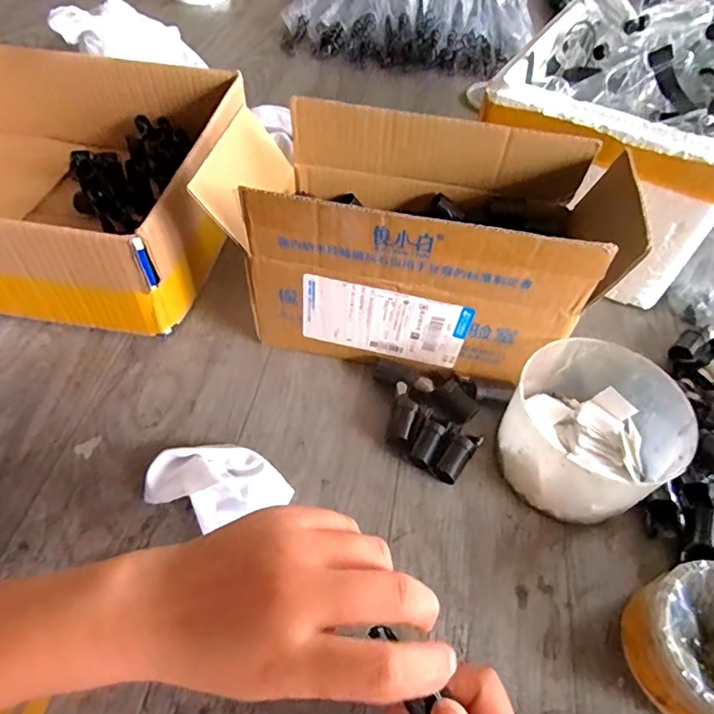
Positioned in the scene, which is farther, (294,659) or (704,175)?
(704,175)

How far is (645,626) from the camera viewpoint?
31.0cm

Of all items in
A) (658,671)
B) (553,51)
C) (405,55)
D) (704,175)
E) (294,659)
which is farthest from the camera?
(405,55)

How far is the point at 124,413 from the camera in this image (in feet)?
1.36

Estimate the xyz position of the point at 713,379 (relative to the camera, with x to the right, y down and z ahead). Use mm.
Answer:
(296, 19, 430)

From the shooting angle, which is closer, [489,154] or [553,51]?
[489,154]

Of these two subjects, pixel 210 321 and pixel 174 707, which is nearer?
pixel 174 707

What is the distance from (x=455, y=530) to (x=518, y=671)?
91mm

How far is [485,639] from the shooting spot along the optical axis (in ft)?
1.07

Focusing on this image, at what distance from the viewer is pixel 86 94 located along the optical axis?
570mm

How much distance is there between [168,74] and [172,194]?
21.6 centimetres

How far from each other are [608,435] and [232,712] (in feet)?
1.03

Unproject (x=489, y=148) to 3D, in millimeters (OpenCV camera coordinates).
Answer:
(103, -162, 403)

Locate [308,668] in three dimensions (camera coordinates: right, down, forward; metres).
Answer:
(-0.018, 0.116, 0.193)

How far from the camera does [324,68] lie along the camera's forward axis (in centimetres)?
78.0

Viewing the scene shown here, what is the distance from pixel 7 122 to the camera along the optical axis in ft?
1.96

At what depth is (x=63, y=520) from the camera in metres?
0.36

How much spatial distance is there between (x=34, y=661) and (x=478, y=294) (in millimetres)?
316

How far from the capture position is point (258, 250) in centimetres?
37.1

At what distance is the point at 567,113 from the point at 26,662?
499 mm

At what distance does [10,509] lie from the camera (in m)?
0.36

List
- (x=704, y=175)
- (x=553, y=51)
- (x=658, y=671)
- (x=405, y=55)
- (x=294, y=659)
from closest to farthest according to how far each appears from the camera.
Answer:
(x=294, y=659)
(x=658, y=671)
(x=704, y=175)
(x=553, y=51)
(x=405, y=55)

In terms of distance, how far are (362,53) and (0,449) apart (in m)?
0.73
